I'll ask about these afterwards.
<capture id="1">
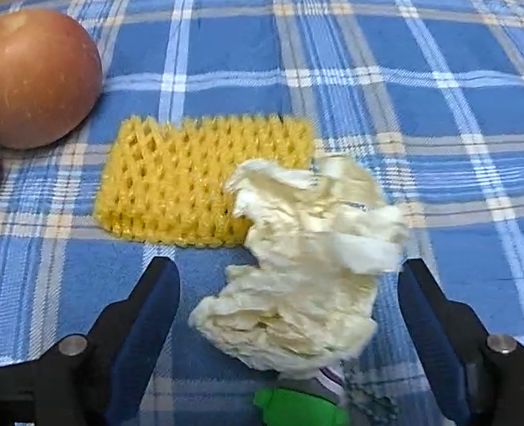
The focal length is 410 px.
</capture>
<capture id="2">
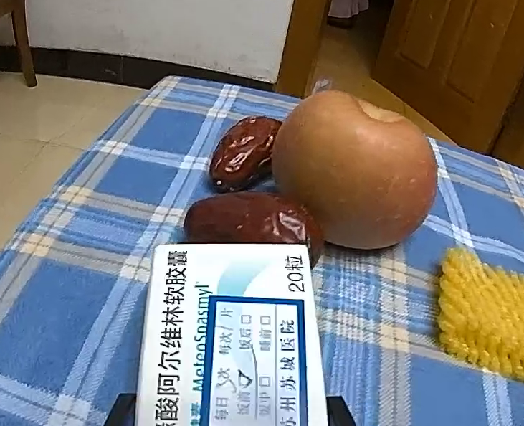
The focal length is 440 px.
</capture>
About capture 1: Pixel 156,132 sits 16.5 cm from the camera.
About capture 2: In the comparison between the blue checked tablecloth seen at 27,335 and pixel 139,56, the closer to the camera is the blue checked tablecloth seen at 27,335.
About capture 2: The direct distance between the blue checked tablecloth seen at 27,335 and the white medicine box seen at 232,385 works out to 8.1 cm.
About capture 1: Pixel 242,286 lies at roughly 10.6 cm from the camera.
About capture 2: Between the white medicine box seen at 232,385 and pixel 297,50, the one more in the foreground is the white medicine box seen at 232,385.
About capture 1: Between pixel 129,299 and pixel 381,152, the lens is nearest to pixel 129,299.
